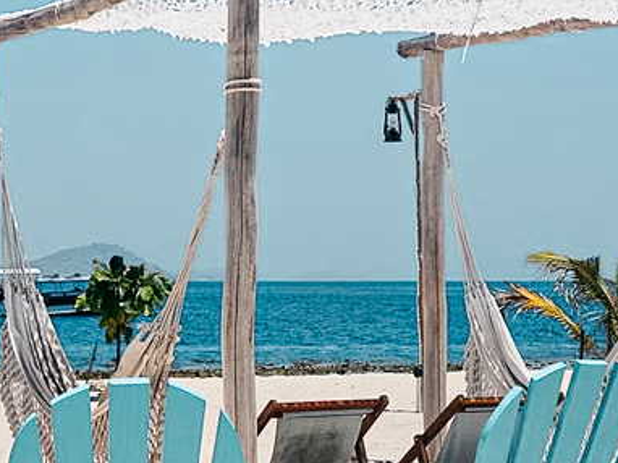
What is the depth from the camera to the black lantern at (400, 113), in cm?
811.7
